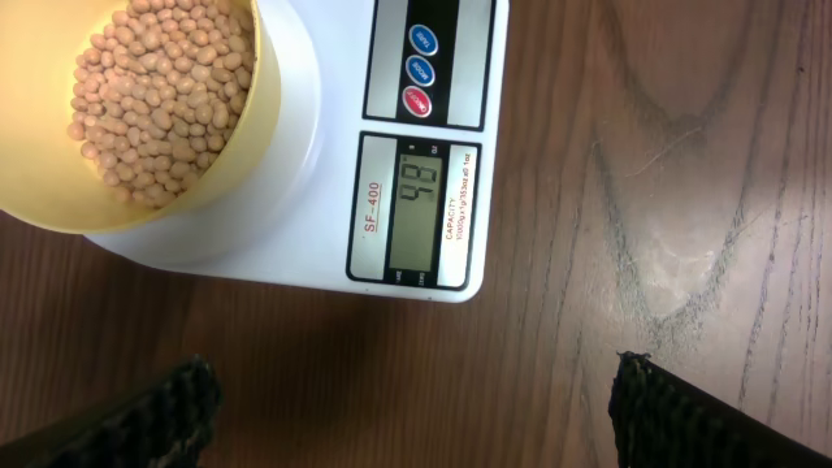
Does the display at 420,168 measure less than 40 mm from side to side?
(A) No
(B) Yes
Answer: (B)
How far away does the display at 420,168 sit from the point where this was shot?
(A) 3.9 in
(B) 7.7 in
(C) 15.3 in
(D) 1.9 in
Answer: (B)
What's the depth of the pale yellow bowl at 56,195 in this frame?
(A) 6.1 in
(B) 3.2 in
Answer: (A)
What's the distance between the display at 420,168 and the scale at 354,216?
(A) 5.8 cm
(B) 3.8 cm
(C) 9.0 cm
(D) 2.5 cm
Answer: (B)
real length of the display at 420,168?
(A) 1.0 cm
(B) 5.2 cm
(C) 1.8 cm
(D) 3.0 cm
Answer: (B)
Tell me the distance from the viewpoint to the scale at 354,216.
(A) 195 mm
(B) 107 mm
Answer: (A)
